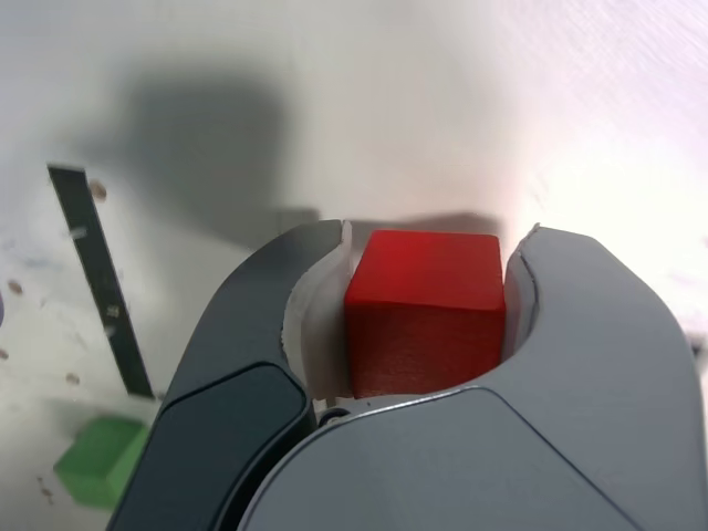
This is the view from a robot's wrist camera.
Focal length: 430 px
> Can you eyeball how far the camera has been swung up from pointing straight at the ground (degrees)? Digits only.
33
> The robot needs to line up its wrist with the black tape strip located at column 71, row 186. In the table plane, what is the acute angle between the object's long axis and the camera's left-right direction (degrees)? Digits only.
89
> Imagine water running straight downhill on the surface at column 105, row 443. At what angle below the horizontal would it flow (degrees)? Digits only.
89
